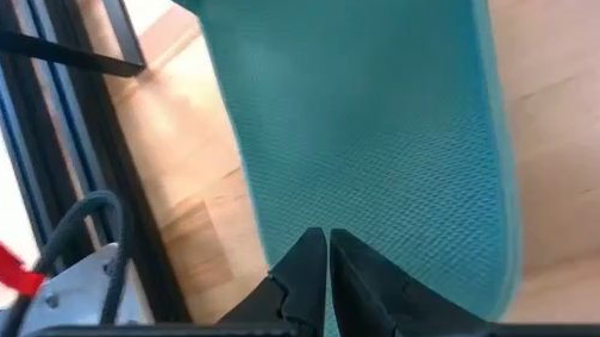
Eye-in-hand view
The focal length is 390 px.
- which one is more distant the point at (x=438, y=203) or the point at (x=262, y=275)
= point at (x=262, y=275)
- Say the depth of the point at (x=505, y=224). [cm] Leave out the unit.
= 12.2
- How far does the point at (x=461, y=100) sit from the point at (x=262, y=275) in cm? Leave out the unit.
= 10.5
- Find the distance between the point at (x=104, y=229) and the camera. [cm] Leave out the unit.
= 18.3
- How far is it from the point at (x=479, y=312) over to the point at (x=505, y=224) in cm? Leave out the unit.
= 3.0
